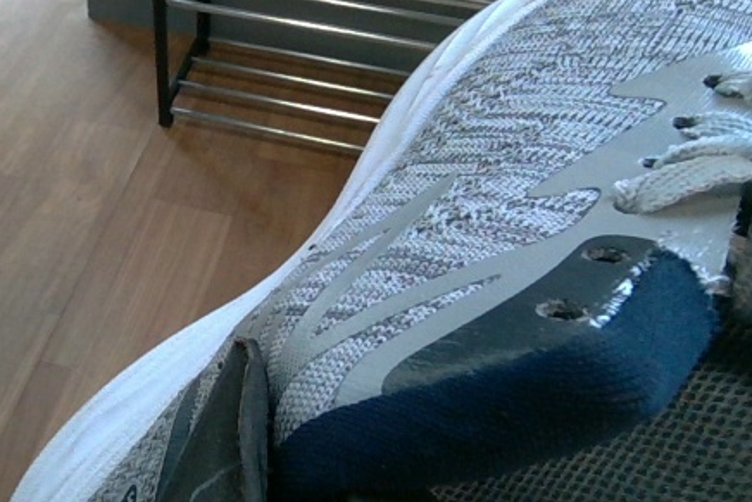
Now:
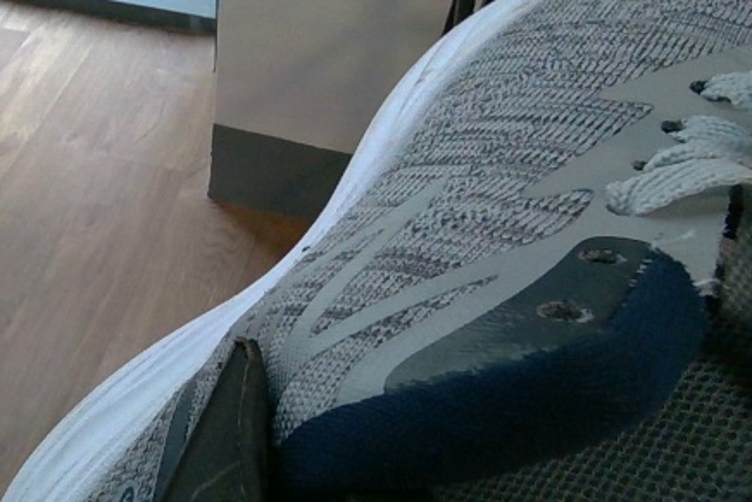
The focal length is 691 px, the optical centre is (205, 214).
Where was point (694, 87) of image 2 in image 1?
moved
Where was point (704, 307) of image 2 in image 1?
on the gripper
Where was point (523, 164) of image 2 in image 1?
moved
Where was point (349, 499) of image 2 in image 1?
on the gripper
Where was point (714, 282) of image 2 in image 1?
on the gripper
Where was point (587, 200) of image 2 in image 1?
moved
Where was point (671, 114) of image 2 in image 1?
moved
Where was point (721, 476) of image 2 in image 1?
on the gripper
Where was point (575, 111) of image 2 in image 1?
moved
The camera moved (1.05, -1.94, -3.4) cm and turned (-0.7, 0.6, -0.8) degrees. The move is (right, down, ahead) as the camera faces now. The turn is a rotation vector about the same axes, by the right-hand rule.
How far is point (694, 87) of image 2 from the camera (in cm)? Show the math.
Match in image 1: it moved, so can't triangulate
Depth ≈ 11.6 cm
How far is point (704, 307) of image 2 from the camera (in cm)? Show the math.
Match in image 1: it moves with the camera, so can't triangulate
Depth ≈ 8.2 cm
